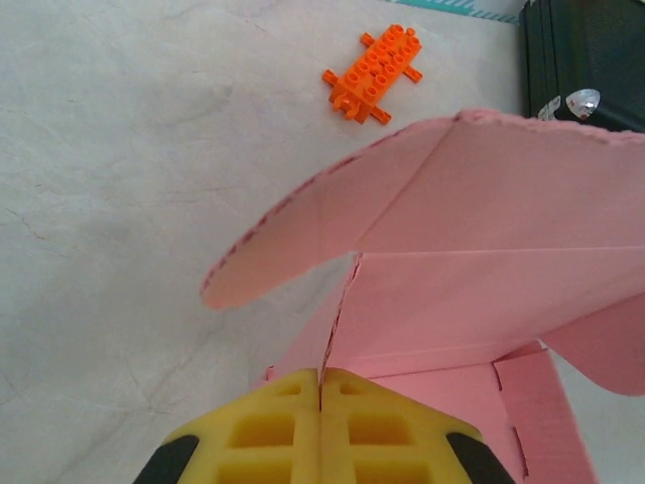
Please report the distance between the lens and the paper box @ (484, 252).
0.101 metres
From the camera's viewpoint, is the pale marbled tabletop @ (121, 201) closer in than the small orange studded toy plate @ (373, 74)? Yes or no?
yes
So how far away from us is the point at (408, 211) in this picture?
0.078 metres
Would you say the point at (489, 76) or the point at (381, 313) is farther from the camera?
the point at (489, 76)
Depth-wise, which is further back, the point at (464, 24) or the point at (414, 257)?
the point at (464, 24)
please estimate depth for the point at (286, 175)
0.253 metres
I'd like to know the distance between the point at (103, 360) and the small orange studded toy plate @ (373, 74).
0.255 metres
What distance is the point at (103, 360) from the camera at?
0.180 metres
